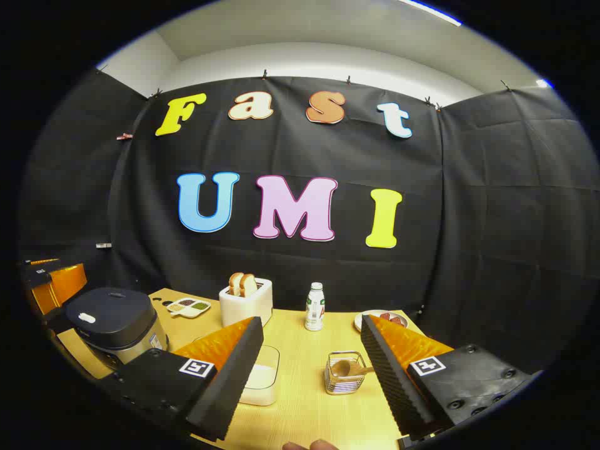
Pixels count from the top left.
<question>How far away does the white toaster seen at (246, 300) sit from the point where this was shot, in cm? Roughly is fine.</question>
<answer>roughly 54 cm</answer>
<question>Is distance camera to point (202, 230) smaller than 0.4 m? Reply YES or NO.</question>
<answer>NO</answer>
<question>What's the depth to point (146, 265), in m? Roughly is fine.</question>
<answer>roughly 0.78 m</answer>
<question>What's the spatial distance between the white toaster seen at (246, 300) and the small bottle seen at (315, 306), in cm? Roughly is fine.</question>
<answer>roughly 22 cm</answer>
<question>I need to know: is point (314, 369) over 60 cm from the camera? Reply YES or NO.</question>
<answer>NO</answer>
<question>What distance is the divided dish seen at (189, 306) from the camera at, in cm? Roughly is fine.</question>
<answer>roughly 67 cm</answer>
